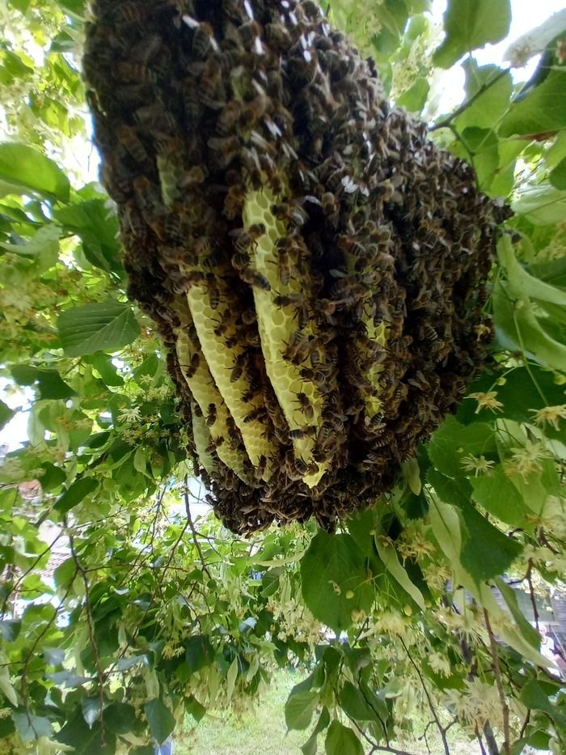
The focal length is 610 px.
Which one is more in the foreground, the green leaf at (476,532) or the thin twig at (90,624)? The green leaf.
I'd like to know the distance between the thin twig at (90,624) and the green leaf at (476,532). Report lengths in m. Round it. About 0.31 m.
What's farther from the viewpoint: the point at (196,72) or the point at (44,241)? The point at (44,241).
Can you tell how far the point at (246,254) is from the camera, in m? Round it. About 0.24 m.
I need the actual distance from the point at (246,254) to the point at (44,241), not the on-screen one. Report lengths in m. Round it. About 0.12 m.
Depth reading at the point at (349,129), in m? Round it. About 0.25 m.
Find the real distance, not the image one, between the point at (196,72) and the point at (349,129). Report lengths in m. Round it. About 0.07 m.
